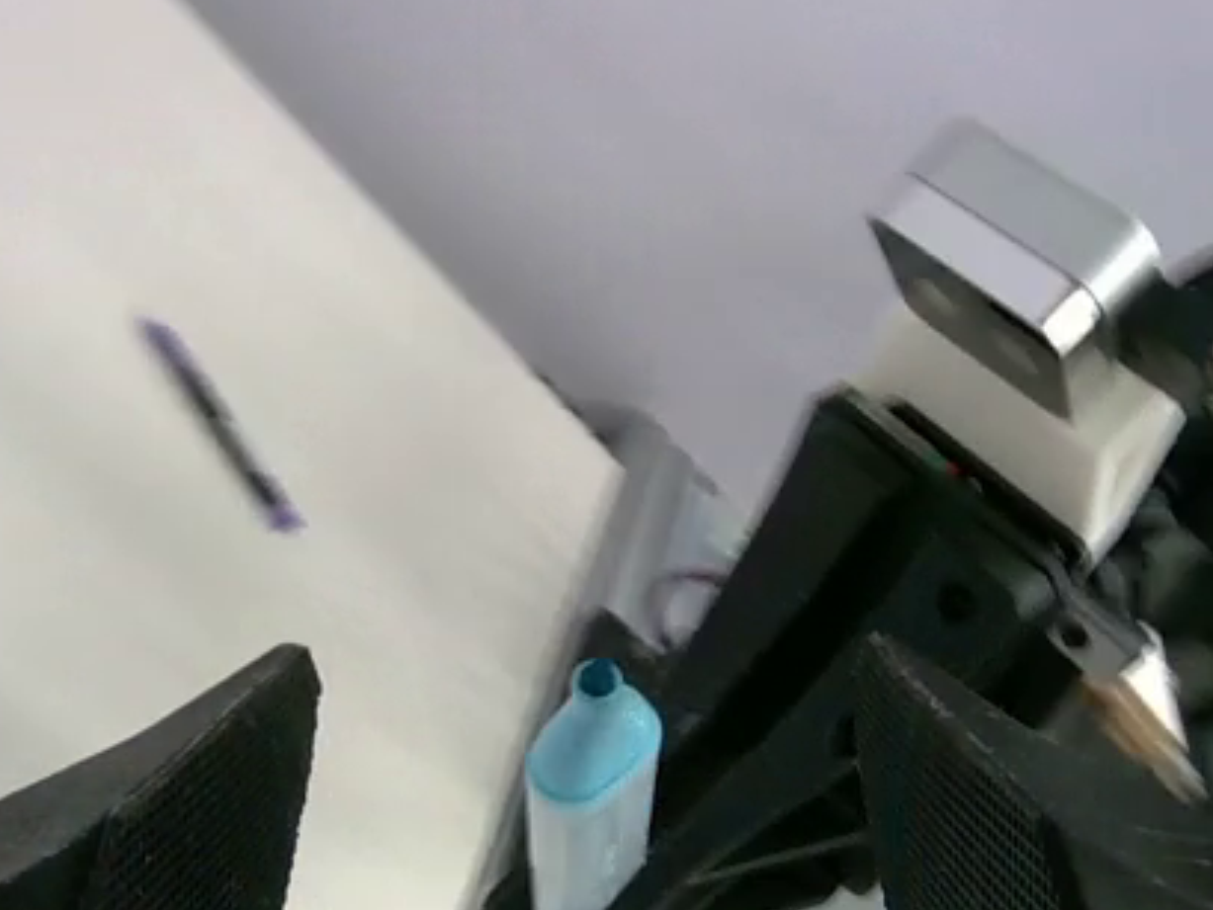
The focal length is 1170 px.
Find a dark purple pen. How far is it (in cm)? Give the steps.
Location: (173, 354)
Opposite edges: (148, 317), (290, 528)
Size in the image = sqrt((290 - 148)**2 + (528 - 317)**2) = 254 px
Actual size ~ 11.8 cm
Distance from the camera = focal length * actual size / size in the image = 1170 * 11.8 / 254 = 54.4 cm
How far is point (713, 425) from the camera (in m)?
0.851
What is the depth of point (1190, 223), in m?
0.698
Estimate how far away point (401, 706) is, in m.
0.550
